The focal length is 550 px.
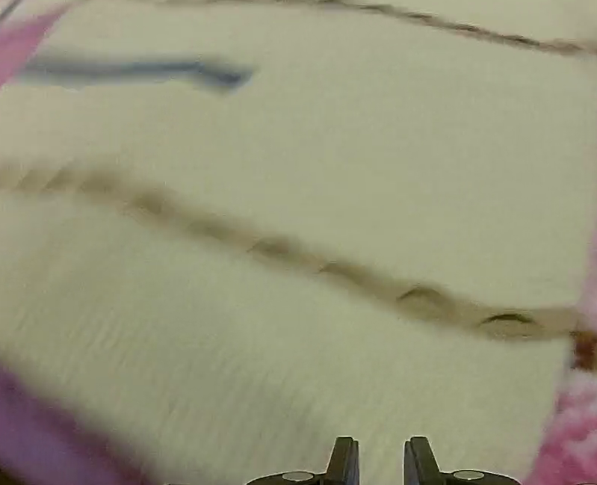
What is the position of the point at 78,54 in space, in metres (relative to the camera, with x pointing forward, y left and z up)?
(0.399, 0.174, 0.150)

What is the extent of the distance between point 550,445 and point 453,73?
8.70 inches

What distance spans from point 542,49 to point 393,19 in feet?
0.338

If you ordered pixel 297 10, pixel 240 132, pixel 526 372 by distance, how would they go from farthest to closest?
pixel 297 10 > pixel 240 132 > pixel 526 372

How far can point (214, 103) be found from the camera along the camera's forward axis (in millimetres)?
317

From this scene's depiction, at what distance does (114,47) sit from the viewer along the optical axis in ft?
1.288

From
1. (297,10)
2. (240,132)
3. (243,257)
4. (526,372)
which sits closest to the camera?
(526,372)

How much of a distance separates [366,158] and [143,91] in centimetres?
15.9

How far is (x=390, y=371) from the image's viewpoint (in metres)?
0.196

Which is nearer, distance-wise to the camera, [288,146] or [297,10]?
[288,146]

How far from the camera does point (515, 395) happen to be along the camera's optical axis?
18.5 cm

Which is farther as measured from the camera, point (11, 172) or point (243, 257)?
point (11, 172)

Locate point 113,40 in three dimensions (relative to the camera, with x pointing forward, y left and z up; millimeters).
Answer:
(401, 146, 158)

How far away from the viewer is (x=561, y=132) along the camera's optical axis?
276mm

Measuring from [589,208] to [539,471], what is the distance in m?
0.135

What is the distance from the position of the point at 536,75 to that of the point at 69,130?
28.7 centimetres

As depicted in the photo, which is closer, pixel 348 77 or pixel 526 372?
pixel 526 372

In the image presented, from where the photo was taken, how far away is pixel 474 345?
0.195 metres

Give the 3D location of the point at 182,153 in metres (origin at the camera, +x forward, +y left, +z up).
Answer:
(0.292, 0.062, 0.048)

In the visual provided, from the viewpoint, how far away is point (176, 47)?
0.373 metres

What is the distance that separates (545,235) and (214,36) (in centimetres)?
26.3

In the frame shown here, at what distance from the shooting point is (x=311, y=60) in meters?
0.335

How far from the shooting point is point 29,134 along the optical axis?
1.109 feet
